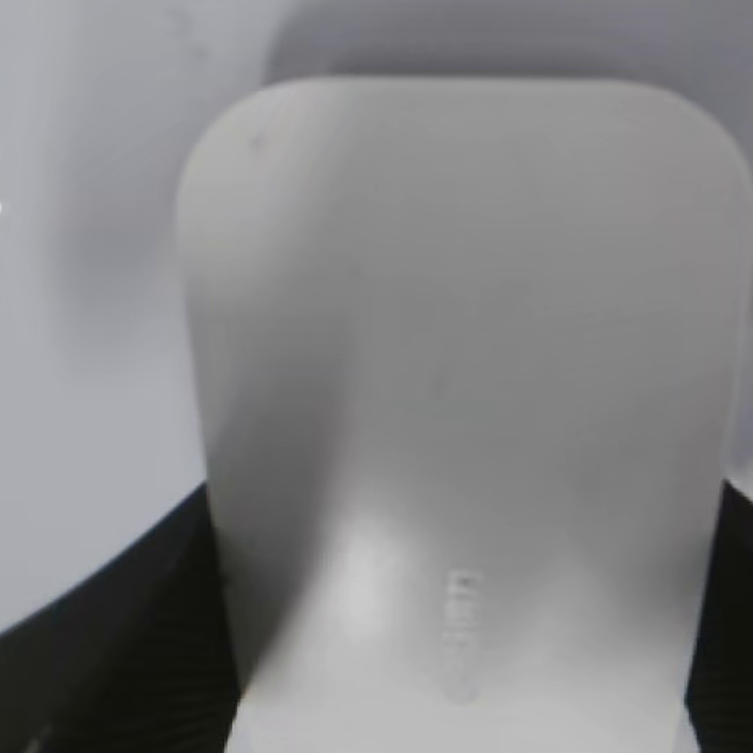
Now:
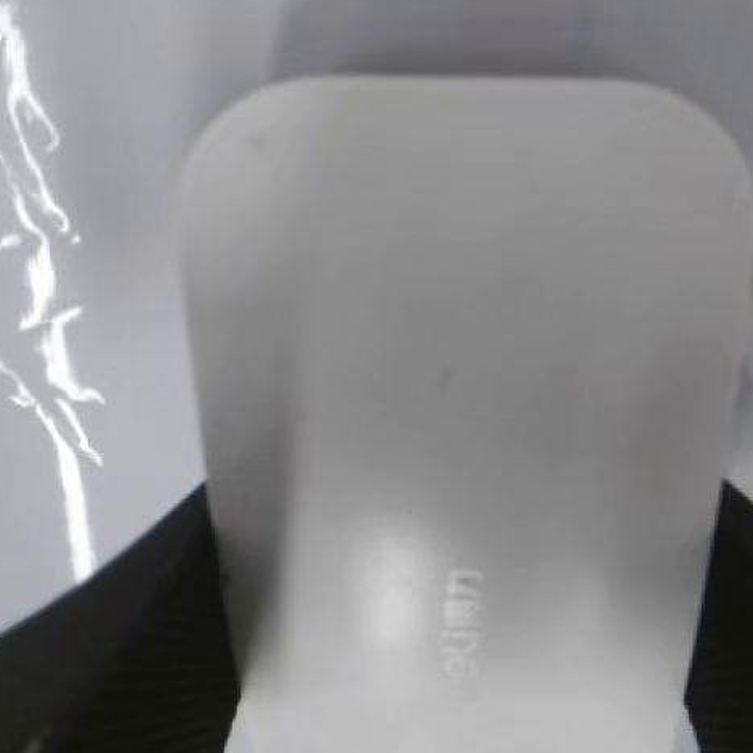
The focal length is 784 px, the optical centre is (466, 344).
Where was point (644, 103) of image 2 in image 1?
moved
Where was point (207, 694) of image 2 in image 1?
on the gripper
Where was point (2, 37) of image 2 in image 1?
out of view
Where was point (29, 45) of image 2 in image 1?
out of view
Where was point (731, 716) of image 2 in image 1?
on the gripper
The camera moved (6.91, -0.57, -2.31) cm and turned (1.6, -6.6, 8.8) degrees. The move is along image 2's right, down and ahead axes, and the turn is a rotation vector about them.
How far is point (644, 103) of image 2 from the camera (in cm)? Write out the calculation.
Match in image 1: it moved, so can't triangulate
Depth by eye: about 8.3 cm
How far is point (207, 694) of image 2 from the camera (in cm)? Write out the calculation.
Match in image 1: it moves with the camera, so can't triangulate
Depth by eye: about 9.3 cm
